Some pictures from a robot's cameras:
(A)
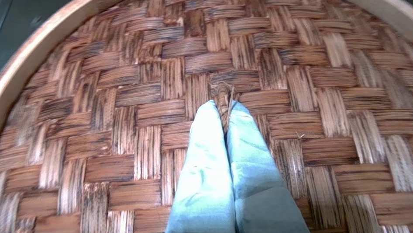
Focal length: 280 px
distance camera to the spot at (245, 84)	18 cm
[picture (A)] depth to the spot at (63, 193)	15 cm
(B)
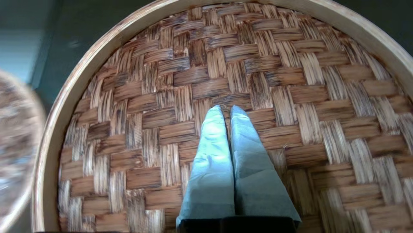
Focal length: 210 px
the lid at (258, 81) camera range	17 cm
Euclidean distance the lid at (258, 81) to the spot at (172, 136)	8 cm
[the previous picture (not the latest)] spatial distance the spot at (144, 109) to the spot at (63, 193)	6 cm
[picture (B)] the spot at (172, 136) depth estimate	16 cm
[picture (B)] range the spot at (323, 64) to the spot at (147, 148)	16 cm
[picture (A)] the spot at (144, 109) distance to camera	17 cm
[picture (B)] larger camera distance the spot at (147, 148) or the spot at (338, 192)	the spot at (147, 148)
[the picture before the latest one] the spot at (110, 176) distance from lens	16 cm
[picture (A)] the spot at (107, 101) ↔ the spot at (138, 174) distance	5 cm
